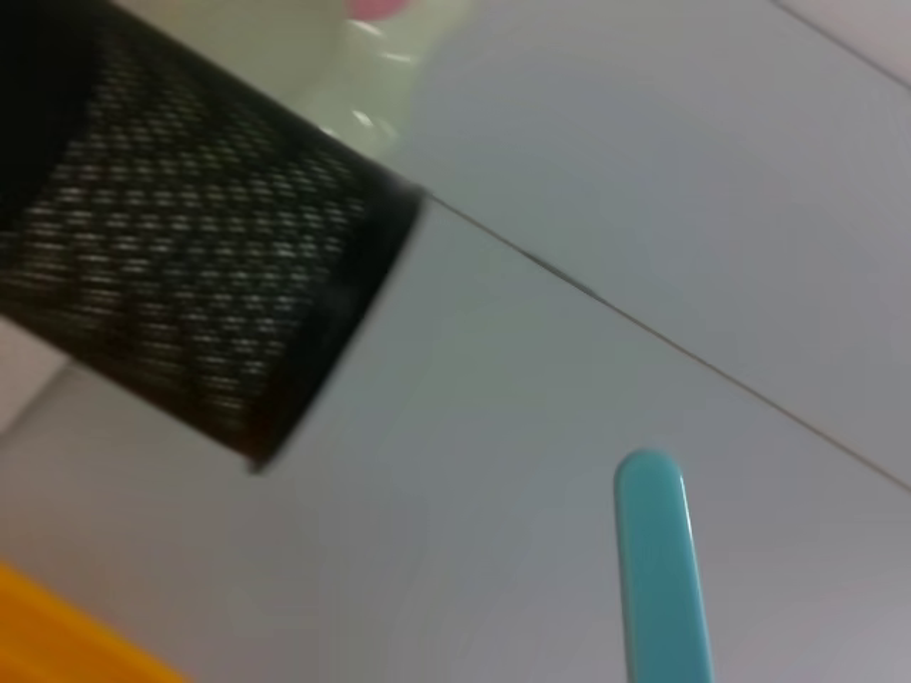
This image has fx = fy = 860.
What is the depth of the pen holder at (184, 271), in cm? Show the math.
True size ≈ 7.4 cm
Edges: (64, 352), (233, 76)
Size in the image = √((233 - 64)² + (352 - 76)²) = 324 px
Depth = focal length × true size / size in the image = 860 × 7.4 / 324 = 19.6 cm
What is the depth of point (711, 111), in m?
0.641
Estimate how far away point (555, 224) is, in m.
0.528
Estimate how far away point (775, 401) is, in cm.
52.0
